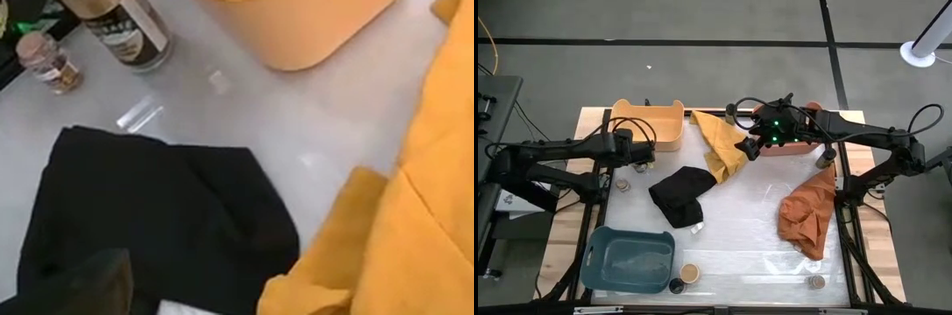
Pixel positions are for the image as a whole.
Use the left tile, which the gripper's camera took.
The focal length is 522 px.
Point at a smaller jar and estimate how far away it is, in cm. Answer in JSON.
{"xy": [52, 63], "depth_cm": 50.4}
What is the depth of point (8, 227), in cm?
48.9
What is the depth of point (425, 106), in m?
0.366
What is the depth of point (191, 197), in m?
0.412
